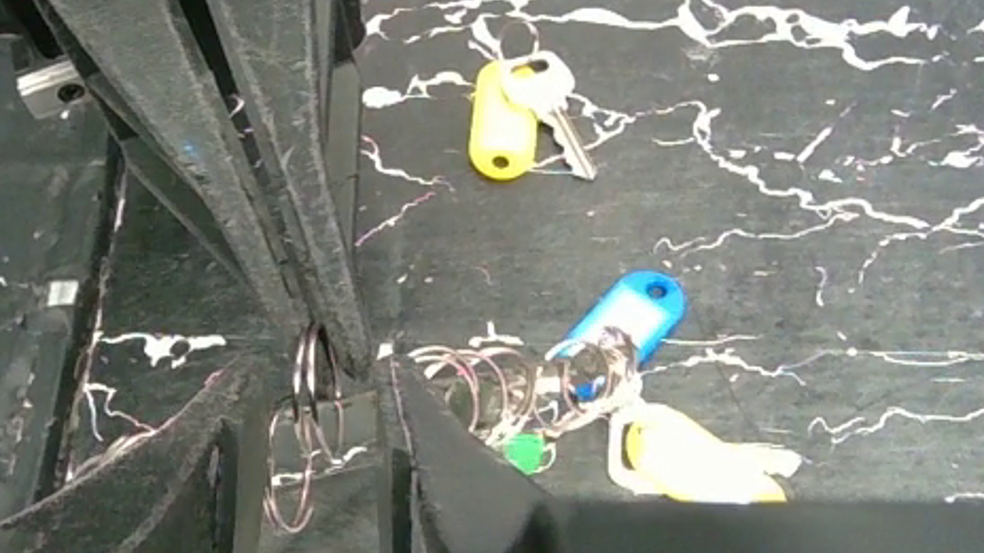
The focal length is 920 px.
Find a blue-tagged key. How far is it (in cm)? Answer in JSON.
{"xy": [643, 308], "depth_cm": 28.0}
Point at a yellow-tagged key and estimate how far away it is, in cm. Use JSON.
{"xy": [505, 128], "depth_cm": 31.6}
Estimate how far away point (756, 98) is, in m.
0.316
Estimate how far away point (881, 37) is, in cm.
32.1
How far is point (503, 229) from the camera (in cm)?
30.5
